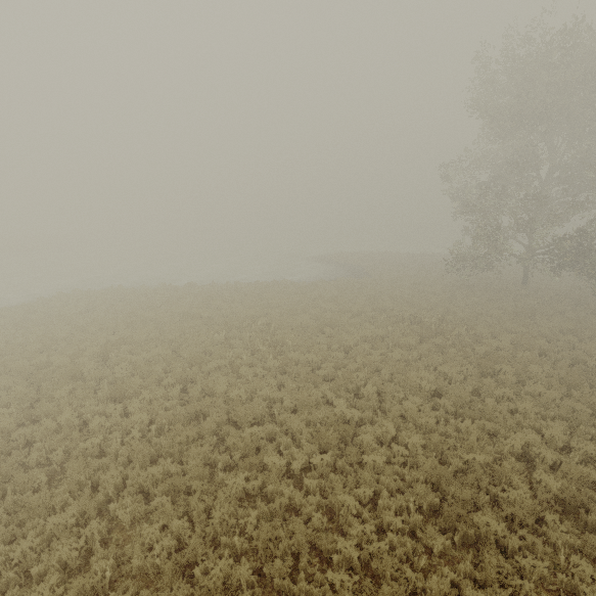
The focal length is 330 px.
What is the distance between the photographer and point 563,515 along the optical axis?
23.7ft

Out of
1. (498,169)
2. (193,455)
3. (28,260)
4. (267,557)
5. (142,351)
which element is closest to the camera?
(267,557)

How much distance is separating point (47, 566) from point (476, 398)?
1212 centimetres

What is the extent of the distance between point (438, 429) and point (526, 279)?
2280 centimetres

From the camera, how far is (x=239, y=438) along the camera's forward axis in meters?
9.48

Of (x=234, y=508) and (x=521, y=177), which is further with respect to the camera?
(x=521, y=177)

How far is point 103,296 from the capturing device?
22.4m

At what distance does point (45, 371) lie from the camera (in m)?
12.3

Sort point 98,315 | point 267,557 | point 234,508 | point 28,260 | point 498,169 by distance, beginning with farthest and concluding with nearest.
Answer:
point 28,260, point 498,169, point 98,315, point 234,508, point 267,557

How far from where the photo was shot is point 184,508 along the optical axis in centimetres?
739

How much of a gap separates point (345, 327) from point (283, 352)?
408 cm

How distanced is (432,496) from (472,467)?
159cm

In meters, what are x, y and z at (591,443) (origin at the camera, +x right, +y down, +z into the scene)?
(7.80, 3.86, 8.66)

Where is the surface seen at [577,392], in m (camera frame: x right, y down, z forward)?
(10.12, 3.42, 11.83)

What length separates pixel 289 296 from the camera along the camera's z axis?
23.8m

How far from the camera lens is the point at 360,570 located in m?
6.04

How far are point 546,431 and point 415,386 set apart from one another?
3842 millimetres

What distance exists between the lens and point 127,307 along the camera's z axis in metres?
20.7

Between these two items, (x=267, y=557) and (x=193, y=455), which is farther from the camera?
(x=193, y=455)

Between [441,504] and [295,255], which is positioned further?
[295,255]

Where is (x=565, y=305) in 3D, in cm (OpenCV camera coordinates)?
(1733, 48, 2115)

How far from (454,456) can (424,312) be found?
11914 millimetres
